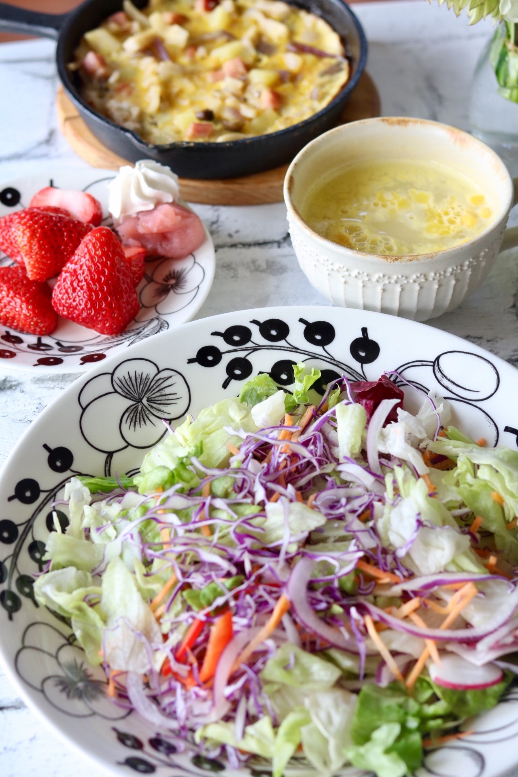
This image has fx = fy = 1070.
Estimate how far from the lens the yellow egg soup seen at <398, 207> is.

around 468 millimetres

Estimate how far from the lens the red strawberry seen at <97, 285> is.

around 463 millimetres

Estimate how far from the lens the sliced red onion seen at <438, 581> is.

around 358 millimetres

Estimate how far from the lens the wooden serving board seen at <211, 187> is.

around 528 millimetres

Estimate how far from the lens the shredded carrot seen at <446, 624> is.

around 355 millimetres

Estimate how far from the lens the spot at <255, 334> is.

around 433 millimetres

